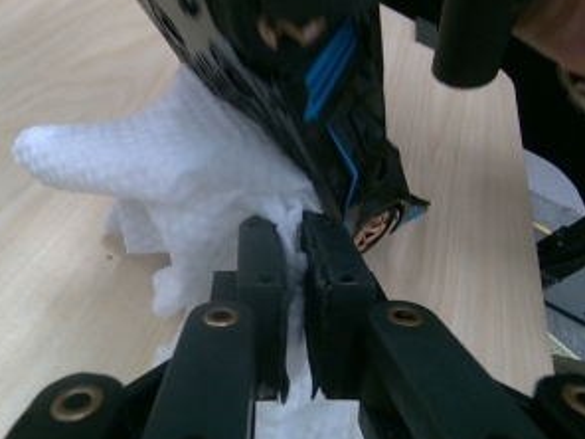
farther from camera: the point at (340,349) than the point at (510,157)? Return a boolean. False
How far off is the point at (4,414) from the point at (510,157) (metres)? approx 0.319 metres
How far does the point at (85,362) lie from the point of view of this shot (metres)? Somewhere near 0.125 metres.
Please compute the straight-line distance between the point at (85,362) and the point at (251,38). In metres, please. 0.108 metres or so.
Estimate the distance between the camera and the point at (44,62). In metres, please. It's roughly 0.191 metres from the lens.
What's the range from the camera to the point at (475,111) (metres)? Approximately 0.332 metres.
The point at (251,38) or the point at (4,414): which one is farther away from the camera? The point at (4,414) is farther.
